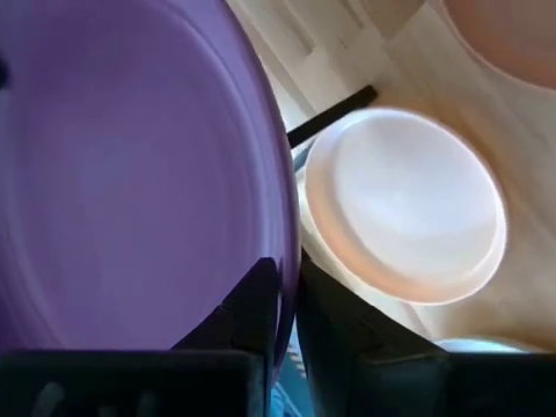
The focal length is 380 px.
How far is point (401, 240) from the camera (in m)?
0.356
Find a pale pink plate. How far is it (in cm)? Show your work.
Position in the image: (403, 220)
Edges: (314, 143), (497, 268)
Apparent span = sqrt((497 - 314)^2 + (268 - 143)^2) = 222 px
True span ≈ 18.3 cm
Distance = focal length * true span / apparent span = 380 * 18.3 / 222 = 31.3 cm
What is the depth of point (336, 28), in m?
0.311
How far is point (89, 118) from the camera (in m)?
0.158
